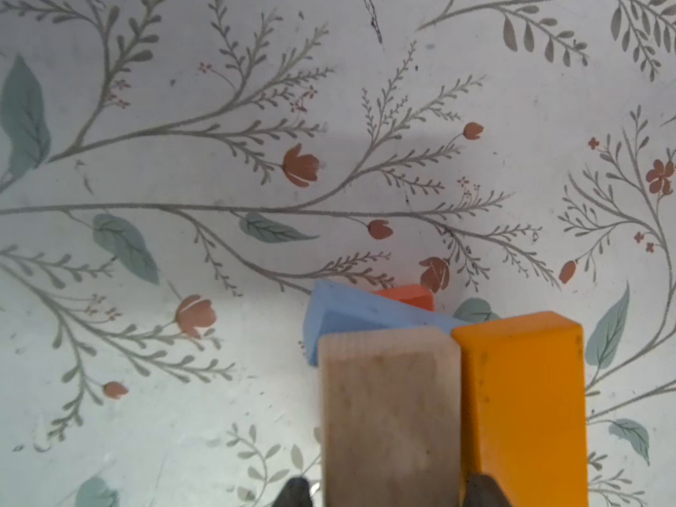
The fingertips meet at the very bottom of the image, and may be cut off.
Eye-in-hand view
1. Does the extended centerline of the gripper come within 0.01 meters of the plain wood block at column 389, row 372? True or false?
False.
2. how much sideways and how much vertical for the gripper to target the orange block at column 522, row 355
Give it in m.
Right by 0.030 meters, up by 0.022 meters.
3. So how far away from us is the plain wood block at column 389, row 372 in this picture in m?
About 0.092 meters.
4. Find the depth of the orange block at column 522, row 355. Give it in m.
About 0.100 meters.
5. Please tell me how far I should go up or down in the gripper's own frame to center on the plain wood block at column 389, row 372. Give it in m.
Up by 0.025 meters.
